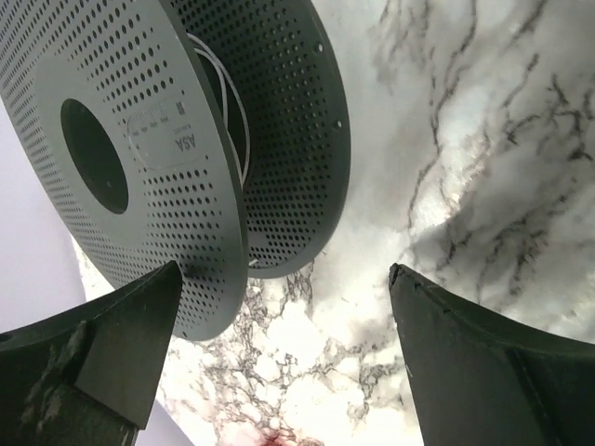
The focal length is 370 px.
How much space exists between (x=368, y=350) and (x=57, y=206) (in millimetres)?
215

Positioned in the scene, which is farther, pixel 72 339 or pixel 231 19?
pixel 231 19

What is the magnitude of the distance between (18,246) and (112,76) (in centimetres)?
46.1

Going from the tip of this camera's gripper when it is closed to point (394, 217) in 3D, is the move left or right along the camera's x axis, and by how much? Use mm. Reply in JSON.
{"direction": "right", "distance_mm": 47}

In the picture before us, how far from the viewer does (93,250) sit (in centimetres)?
22.4

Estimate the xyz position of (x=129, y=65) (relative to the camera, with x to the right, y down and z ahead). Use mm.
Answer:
(-54, -51, 114)

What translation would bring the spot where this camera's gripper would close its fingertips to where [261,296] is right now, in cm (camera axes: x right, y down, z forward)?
(-2.0, 2.9, 10.3)

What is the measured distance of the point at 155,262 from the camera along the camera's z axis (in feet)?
0.554

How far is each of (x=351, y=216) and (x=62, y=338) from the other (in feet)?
0.406

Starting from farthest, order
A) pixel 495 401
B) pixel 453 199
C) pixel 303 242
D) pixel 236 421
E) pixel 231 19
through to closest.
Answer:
pixel 236 421 → pixel 303 242 → pixel 231 19 → pixel 453 199 → pixel 495 401

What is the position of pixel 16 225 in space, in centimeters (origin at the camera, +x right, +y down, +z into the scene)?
(-35.0, -0.3, 44.4)

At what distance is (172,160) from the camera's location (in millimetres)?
121

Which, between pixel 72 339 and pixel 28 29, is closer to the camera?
pixel 72 339

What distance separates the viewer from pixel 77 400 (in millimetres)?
81

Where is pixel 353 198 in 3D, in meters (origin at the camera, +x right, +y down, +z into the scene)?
(0.024, -0.013, 0.165)

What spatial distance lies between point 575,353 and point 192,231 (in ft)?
0.375

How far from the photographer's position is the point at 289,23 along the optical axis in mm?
143

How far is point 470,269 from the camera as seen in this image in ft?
0.473

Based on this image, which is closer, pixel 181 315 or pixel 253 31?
pixel 253 31

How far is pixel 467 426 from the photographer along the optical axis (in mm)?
82

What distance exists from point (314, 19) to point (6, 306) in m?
0.593

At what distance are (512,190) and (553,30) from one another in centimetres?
4.7

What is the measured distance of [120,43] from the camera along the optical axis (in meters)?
0.110

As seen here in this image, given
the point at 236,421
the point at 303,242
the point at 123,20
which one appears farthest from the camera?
the point at 236,421

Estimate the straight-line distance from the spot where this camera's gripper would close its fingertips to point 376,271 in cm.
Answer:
5.1

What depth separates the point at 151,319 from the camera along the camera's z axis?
4.68 inches

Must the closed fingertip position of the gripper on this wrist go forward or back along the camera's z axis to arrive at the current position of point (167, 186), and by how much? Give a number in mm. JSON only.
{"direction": "back", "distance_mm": 19}
